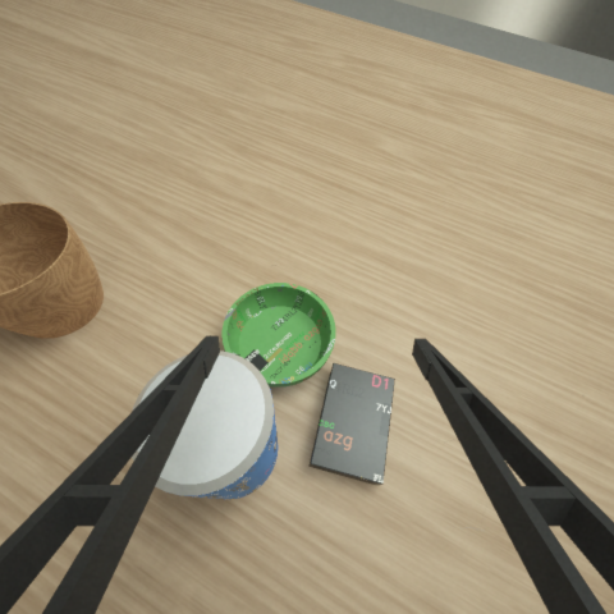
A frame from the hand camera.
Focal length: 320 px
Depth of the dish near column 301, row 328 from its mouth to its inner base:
2.5 cm
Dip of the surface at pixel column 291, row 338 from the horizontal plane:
0 deg
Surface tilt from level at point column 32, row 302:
87 deg
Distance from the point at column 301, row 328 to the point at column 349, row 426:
10.2 cm
